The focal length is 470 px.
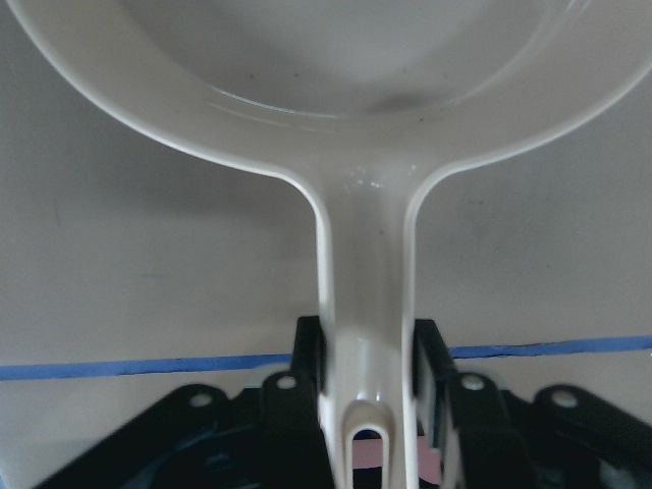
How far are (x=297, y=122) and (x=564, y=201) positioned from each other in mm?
147

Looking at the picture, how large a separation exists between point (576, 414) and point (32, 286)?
23.7 centimetres

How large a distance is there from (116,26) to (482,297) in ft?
0.679

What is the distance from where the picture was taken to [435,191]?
0.751 ft

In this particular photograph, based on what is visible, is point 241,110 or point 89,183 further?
point 89,183

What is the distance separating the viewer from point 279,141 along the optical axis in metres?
0.159

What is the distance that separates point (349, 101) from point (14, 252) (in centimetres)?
17.2

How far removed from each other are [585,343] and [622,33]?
0.179 metres

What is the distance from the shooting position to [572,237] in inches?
9.60

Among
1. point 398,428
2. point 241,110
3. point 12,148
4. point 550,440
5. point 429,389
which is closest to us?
point 550,440

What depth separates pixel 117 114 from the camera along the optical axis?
136 mm

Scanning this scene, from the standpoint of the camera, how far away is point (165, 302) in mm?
237

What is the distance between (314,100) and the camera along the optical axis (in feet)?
0.636

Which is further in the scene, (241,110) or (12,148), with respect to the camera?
(12,148)

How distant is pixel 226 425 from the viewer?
9.9 centimetres

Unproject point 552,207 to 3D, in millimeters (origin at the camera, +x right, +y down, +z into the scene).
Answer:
(112, -18, 237)

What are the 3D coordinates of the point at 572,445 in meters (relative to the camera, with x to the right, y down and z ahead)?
(0.050, 0.042, 0.096)

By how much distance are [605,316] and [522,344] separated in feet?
0.160

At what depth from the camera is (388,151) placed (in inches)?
5.98

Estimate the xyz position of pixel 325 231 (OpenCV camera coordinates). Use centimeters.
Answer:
(-0.2, -0.4, 15.0)

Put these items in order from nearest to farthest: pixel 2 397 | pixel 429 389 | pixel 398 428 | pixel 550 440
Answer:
pixel 550 440 → pixel 429 389 → pixel 398 428 → pixel 2 397

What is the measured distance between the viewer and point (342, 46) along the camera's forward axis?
0.189 m

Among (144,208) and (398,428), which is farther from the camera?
(144,208)
